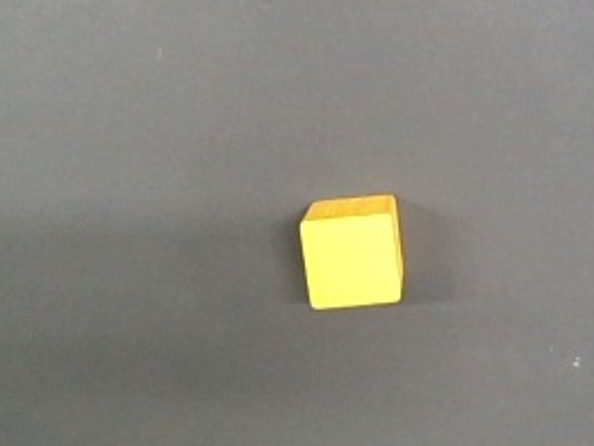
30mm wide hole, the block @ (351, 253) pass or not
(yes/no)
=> No.
